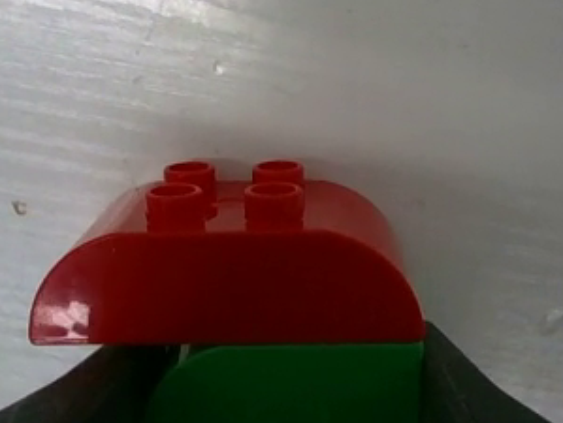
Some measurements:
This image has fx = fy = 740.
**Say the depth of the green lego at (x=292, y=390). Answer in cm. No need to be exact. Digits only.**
12

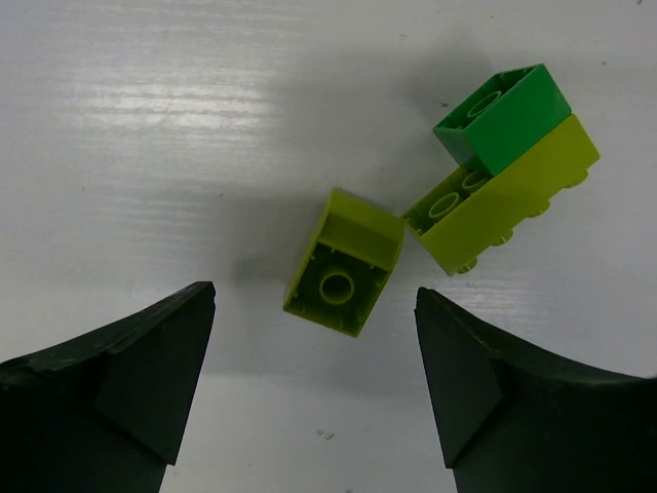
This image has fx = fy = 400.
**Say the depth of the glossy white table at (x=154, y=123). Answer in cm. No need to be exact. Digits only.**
15

